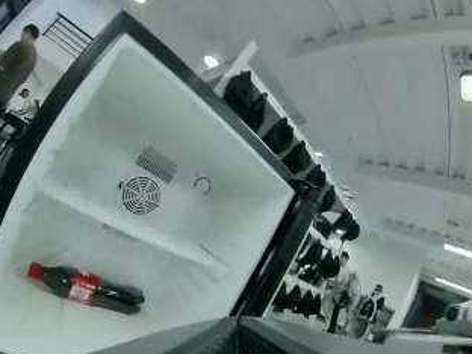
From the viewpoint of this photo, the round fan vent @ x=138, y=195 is 442 mm away.
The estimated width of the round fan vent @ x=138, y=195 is 80 mm.
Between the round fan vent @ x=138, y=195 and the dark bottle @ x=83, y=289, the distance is 211 mm.
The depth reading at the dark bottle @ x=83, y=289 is 369 mm.
